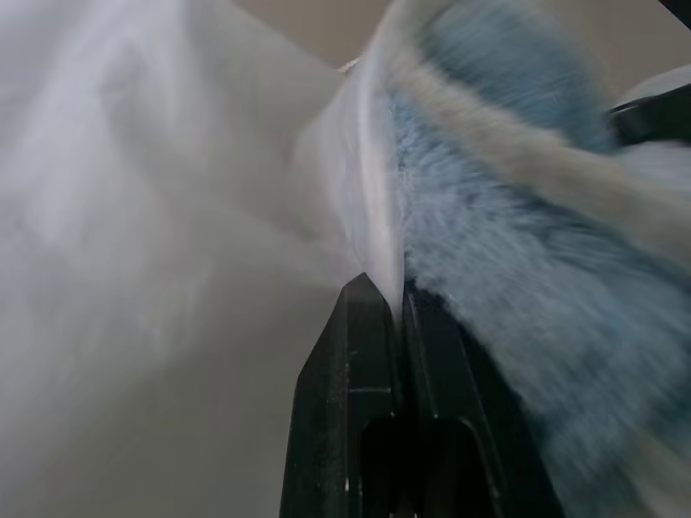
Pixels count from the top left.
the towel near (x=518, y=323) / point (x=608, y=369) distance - 1.4 centimetres
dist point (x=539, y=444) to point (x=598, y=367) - 1.4 centimetres
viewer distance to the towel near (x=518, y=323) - 6.5 centimetres
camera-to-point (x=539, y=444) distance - 6.1 centimetres
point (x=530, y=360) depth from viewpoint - 6.4 centimetres
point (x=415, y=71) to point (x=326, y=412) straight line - 6.2 centimetres
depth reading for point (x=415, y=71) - 7.8 centimetres
